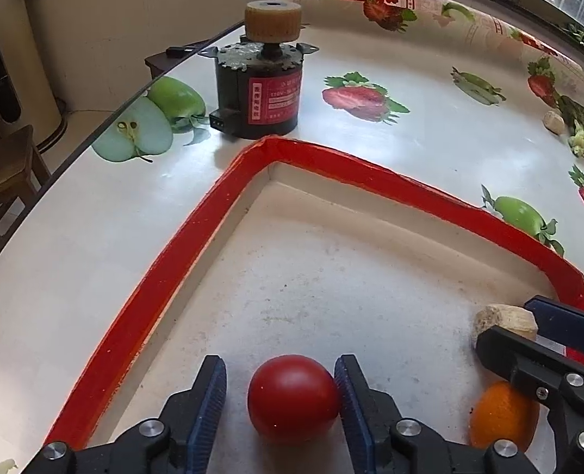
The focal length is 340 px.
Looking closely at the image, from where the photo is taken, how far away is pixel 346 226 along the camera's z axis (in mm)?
176

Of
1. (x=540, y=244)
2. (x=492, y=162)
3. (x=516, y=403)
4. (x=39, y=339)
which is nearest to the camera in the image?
(x=516, y=403)

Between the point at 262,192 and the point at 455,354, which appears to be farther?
the point at 262,192

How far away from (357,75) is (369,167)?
0.189m

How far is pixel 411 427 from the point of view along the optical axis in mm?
71

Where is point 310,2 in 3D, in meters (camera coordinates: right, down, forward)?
(0.028, -0.322, 0.376)

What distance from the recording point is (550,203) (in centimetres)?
21.9

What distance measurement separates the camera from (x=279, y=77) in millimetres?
190

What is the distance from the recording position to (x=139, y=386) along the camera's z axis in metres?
0.116

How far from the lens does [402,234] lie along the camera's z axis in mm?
176

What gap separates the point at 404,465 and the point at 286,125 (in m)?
0.208

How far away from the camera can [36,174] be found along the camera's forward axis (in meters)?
0.767

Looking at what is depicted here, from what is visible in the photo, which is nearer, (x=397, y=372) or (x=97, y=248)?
(x=397, y=372)

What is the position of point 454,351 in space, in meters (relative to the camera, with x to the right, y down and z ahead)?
(0.077, 0.051, 0.137)

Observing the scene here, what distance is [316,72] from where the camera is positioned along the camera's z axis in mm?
297

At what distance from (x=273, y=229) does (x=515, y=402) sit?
137mm

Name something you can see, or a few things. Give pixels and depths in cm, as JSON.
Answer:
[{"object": "orange", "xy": [502, 418], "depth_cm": 9.2}, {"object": "red tomato", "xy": [292, 399], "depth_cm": 9.5}, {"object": "cork wheel", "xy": [273, 21], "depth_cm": 16.4}, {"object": "red-rimmed tray", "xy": [166, 270], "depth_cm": 12.4}]

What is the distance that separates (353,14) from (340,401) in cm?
47.0
